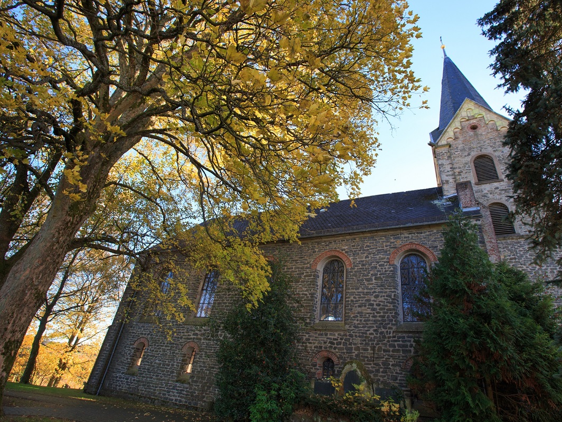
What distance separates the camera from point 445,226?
854 cm

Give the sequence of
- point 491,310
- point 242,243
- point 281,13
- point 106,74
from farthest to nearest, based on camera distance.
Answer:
1. point 242,243
2. point 491,310
3. point 106,74
4. point 281,13

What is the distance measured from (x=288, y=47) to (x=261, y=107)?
2.45 feet

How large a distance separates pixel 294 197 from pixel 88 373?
3625cm

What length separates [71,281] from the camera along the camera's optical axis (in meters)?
20.0

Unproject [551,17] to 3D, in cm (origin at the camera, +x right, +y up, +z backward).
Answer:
(492, 352, -546)

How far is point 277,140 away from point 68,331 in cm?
2582

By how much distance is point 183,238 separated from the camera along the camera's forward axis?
30.8 ft

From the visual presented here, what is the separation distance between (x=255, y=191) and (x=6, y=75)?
410cm

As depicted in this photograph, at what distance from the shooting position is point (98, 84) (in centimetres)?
573

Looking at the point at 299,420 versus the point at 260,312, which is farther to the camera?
the point at 260,312

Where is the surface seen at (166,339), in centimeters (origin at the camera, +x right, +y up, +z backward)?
(-492, -553, -1355)

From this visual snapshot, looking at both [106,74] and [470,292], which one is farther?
[470,292]

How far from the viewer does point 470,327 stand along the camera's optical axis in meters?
6.67

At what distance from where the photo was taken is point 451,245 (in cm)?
794

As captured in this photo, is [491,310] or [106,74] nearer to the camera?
[106,74]

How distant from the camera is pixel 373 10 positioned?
13.1 ft

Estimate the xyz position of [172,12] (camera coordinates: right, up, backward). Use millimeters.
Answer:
(-1189, 2192, -3463)

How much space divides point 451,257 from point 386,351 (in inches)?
137

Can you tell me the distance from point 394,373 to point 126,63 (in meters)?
10.7

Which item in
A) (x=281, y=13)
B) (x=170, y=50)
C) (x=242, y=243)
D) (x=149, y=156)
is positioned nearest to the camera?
(x=281, y=13)

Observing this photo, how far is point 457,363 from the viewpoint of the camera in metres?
6.54

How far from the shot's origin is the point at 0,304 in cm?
478
